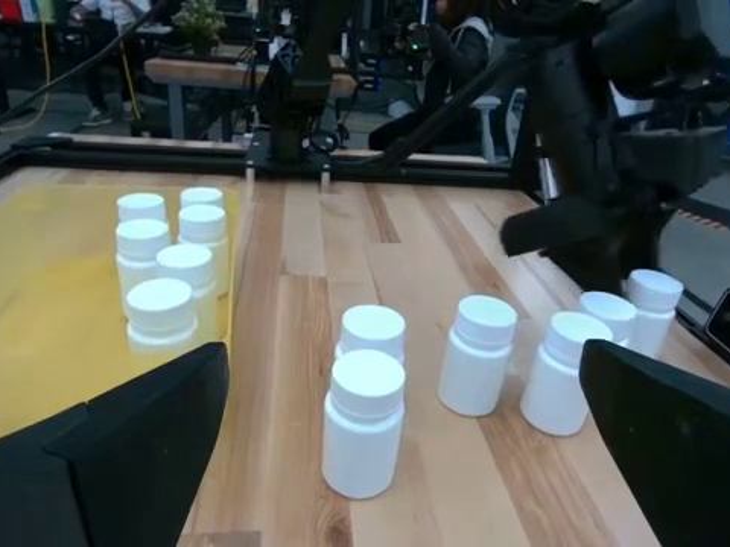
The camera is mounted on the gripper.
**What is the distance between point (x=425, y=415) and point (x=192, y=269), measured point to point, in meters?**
Around 0.174 m.

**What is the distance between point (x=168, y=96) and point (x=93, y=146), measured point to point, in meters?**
Around 1.359 m.

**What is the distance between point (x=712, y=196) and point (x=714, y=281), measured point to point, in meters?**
Around 1.642 m.

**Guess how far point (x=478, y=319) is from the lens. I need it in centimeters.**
Around 28.7 cm.

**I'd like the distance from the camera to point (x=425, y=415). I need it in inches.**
Around 12.3 in.

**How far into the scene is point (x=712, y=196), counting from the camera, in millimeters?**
Around 3562 mm.

